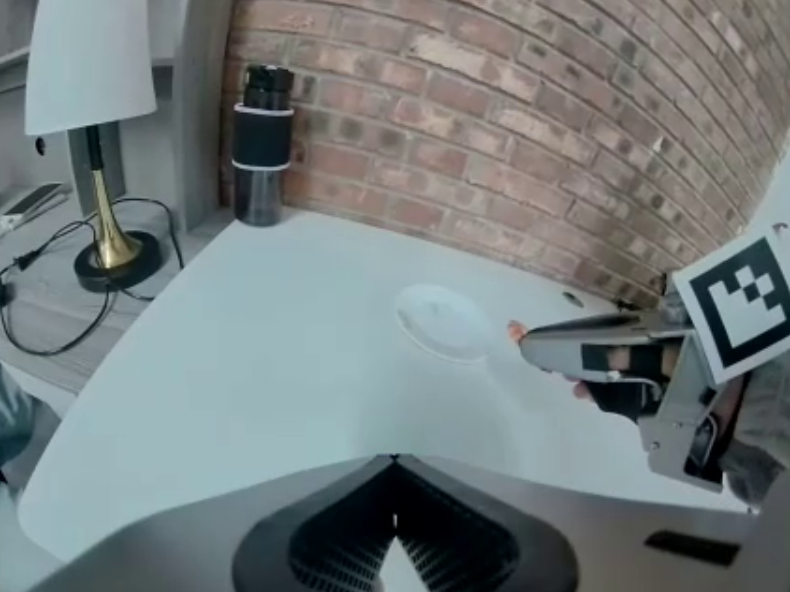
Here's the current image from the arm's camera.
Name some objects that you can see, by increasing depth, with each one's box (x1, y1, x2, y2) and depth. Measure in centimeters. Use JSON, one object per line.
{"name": "black water bottle", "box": [232, 66, 294, 227], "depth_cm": 33.1}
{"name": "white plate", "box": [395, 285, 492, 363], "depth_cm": 38.7}

